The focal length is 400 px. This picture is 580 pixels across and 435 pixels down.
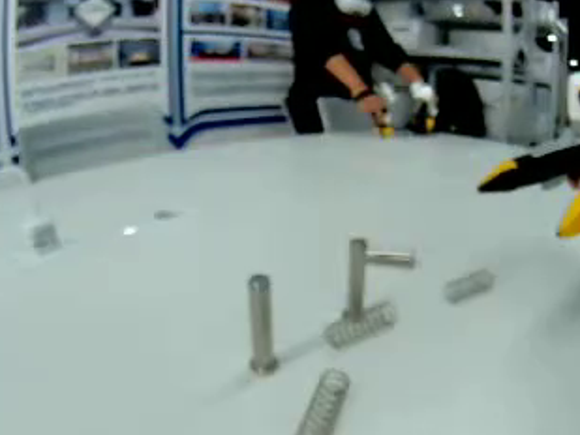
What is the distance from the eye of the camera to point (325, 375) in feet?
0.640

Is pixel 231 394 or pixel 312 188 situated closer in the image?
pixel 231 394

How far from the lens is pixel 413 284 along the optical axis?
0.320m

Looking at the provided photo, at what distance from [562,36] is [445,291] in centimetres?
326.3

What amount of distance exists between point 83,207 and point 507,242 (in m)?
0.605

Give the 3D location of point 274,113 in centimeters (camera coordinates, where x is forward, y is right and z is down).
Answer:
(268.3, -10.4, -72.1)

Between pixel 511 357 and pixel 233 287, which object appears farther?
pixel 233 287

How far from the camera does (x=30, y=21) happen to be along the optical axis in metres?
1.529

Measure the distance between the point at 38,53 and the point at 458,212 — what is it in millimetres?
2041

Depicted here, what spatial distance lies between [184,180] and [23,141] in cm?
51.2

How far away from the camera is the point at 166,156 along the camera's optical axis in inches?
40.68

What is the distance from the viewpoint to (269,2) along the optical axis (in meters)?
2.436

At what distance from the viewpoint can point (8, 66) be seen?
151.9cm

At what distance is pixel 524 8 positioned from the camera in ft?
7.027

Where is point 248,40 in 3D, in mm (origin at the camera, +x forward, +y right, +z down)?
(2415, -268, -1166)

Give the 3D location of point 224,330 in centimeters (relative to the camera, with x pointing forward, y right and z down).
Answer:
(25.8, -4.5, 7.6)

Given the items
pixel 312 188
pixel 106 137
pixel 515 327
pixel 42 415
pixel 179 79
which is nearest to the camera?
pixel 42 415

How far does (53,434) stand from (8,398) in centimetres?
5.1

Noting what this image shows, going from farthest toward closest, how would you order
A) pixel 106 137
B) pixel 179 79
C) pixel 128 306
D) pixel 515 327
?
pixel 179 79
pixel 106 137
pixel 128 306
pixel 515 327

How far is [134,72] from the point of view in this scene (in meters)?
1.995

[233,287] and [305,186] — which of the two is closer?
[233,287]

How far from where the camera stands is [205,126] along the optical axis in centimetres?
237.3

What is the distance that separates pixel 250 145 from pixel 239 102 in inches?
57.00
